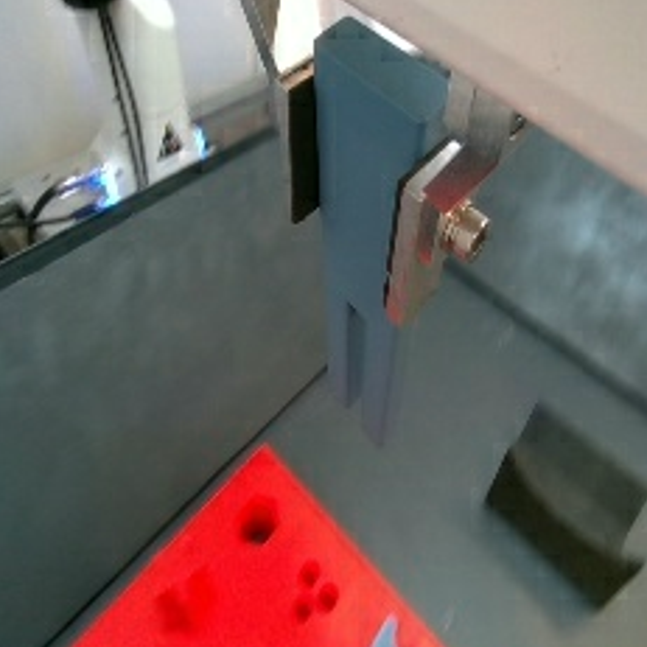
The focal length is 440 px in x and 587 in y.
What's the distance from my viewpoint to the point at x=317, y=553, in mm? 361 millimeters
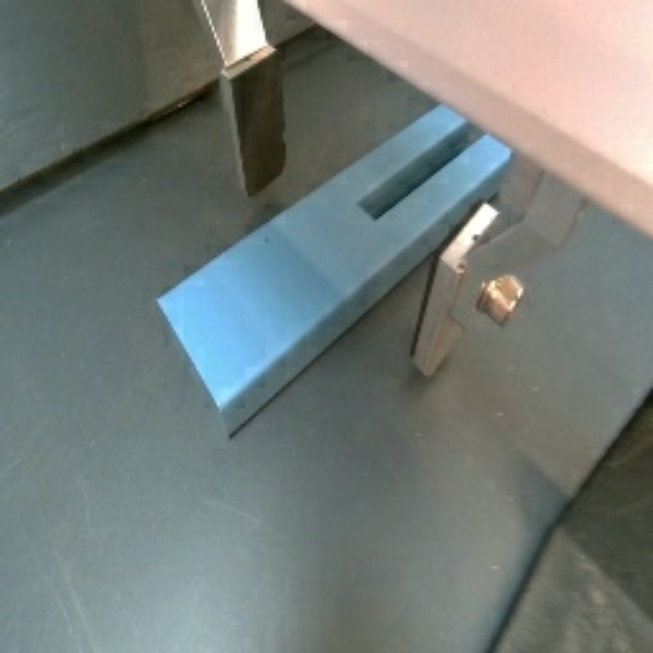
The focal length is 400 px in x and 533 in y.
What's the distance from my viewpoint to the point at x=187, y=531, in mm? 110 millimeters
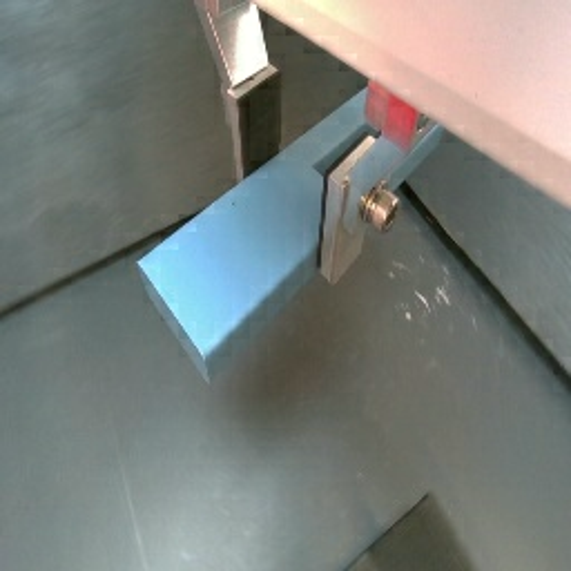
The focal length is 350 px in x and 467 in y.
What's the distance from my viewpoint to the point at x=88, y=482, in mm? 194 millimeters
